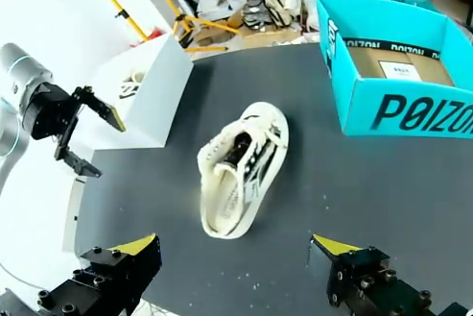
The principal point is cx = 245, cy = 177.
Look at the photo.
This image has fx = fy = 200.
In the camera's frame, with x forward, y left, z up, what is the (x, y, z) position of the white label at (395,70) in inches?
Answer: (13.3, -15.3, 9.5)
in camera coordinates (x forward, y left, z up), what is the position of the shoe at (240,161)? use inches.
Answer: (11.1, -0.2, 0.4)
